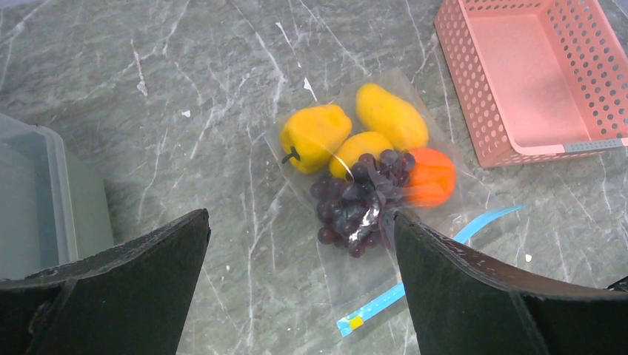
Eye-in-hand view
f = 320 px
### Q: distance between the food near (363, 177) and pixel (376, 115)? [m] Round it. Tell me briefly.
approx 0.12 meters

### Can you tell how far the zip-top bag near (348, 274) is from the camera? [m] Round it. Tell me briefly.
Estimated at 0.40 meters.

### What is the distance between the zip-top bag near (348, 274) and pixel (226, 170), measured point to point? [m] Round it. Tell me briefly.
Looks like 0.21 meters.

